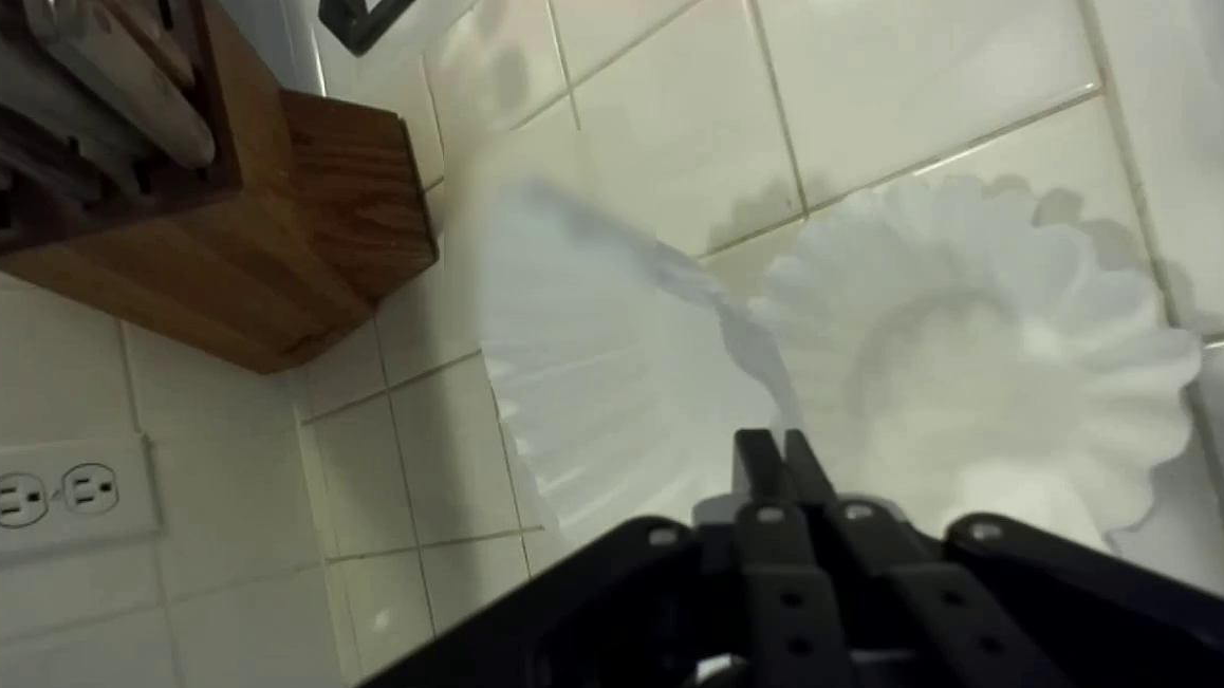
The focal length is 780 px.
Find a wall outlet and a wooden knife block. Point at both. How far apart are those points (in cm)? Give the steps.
Wall outlet: at (68, 498), depth ~ 52.6 cm
Wooden knife block: at (332, 231), depth ~ 45.1 cm
Offset across the image ~ 26.6 cm
Depth offset = 52.6 - 45.1 = 7.5 cm
Distance = sqrt(offset across the image**2 + depth offset**2) = sqrt(26.6**2 + 7.5**2) = 27.6 cm
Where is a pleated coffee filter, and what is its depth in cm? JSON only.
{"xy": [617, 392], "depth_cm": 22.0}
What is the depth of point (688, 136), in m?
0.37
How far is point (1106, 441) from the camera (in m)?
0.25
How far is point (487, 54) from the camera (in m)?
0.46
